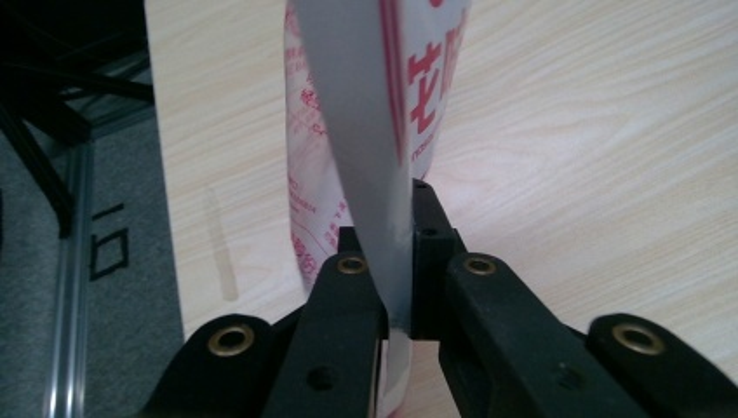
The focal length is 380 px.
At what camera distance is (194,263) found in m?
0.241

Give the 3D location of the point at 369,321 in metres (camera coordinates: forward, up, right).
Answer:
(0.062, -0.018, 0.000)

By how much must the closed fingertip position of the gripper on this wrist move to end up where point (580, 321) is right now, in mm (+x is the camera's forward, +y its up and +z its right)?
(81, -61, 102)

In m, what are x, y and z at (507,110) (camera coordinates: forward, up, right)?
(0.252, 0.066, 0.092)

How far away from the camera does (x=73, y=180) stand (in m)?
1.177

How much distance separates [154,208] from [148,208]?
0.017m

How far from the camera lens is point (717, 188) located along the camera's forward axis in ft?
0.676

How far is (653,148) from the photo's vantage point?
0.222 meters

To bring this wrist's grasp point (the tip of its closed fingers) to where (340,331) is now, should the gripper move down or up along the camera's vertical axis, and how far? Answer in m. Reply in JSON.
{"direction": "down", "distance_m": 0.024}

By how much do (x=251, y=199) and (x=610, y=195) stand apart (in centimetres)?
22.1

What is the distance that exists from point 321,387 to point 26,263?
1400 millimetres

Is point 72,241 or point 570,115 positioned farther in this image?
point 72,241

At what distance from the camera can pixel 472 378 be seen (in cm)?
6.9

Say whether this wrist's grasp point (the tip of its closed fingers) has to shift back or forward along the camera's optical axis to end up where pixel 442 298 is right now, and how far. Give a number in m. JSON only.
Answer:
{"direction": "back", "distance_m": 0.026}

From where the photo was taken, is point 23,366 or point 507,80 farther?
point 23,366

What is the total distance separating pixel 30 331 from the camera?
0.970 m

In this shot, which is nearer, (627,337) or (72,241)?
(627,337)

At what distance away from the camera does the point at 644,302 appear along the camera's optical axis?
7.38 inches

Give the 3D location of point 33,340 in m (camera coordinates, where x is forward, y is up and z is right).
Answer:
(0.959, -0.335, -0.856)

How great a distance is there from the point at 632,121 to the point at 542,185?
0.074m

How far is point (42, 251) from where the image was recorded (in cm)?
107.1

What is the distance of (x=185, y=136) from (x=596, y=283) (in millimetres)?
295

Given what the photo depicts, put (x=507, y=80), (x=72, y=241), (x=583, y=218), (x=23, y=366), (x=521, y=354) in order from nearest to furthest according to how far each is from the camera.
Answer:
(x=521, y=354) → (x=583, y=218) → (x=507, y=80) → (x=23, y=366) → (x=72, y=241)

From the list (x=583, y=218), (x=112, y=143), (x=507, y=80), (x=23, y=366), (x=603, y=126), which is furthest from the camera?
(x=112, y=143)

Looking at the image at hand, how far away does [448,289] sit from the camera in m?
0.075

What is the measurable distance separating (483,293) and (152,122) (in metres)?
1.398

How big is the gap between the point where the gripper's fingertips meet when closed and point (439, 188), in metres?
0.132
